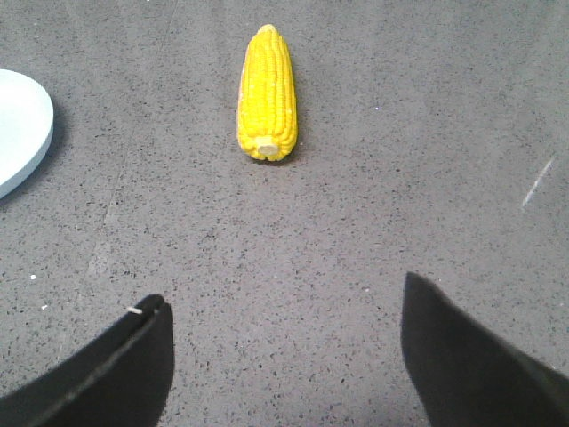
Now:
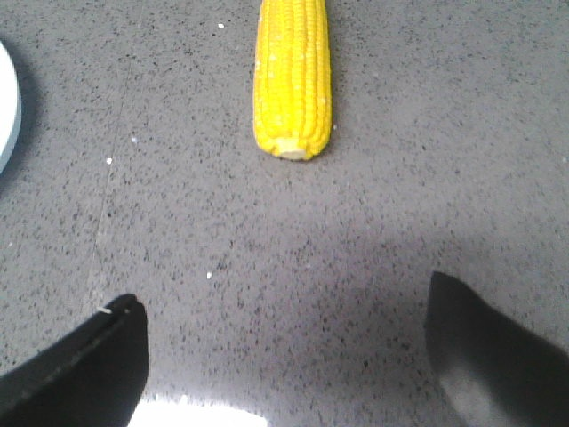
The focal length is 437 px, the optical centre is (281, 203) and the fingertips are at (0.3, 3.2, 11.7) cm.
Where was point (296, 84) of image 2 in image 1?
[269, 99]
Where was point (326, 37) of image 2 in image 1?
[292, 79]
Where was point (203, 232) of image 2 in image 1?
[195, 213]
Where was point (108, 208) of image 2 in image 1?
[116, 198]
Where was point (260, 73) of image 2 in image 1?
[242, 98]
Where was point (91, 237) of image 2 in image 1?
[100, 218]
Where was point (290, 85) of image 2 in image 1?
[265, 101]
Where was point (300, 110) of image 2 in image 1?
[272, 114]
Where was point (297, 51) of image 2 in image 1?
[270, 82]
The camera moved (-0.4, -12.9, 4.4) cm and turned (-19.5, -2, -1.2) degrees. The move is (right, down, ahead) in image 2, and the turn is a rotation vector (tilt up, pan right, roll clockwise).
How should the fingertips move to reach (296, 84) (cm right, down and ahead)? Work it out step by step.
Same point in image 1: (269, 99)
Lens distortion: small
Without the rotation = (269, 99) rotated by (19.5, 2, 1.2) degrees = (288, -80)
Disparity in y = -80 - 84 = -164 px
Pixels from centre = -80 - 203 = -283 px
Depth = (focal length · move down - pixels from centre · move ahead) / disparity = (437 · (-12.9) - (-283) · 4.4) / (-164) = (-5637.3 - (-1245.2)) / (-164) = -4392.1 / (-164) = 26.8 cm
Right of the camera = (x - centre x) · depth / focal length = (296 - 281) · 26.8 / 437 = 0.9 cm
Down from the camera = (y - centre y) · depth / focal length = (84 - 203) · 26.8 / 437 = -7.3 cm
Offset = (right, down, depth) - fingertips = (0.9, -7.3, 26.8) - (0.3, 3.2, 11.7) = (0.6, -10.5, 15.1) cm
Is that point where the fingertips would close? no
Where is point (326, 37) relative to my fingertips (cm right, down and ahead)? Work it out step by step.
Same point in image 1: (292, 79)
Lens distortion: small
Without the rotation = (292, 79) rotated by (19.5, 2, 1.2) degrees = (316, -107)
Disparity in y = -107 - 37 = -144 px
Pixels from centre = -107 - 203 = -310 px
Depth = (focal length · move down - pixels from centre · move ahead) / disparity = (437 · (-12.9) - (-310) · 4.4) / (-144) = (-5637.3 - (-1364)) / (-144) = -4273.3 / (-144) = 29.7 cm
Right of the camera = (x - centre x) · depth / focal length = (326 - 281) · 29.7 / 437 = 3.1 cm
Down from the camera = (y - centre y) · depth / focal length = (37 - 203) · 29.7 / 437 = -11.3 cm
Offset = (right, down, depth) - fingertips = (3.1, -11.3, 29.7) - (0.3, 3.2, 11.7) = (2.8, -14.5, 18.0) cm
Is that point where the fingertips would close? no
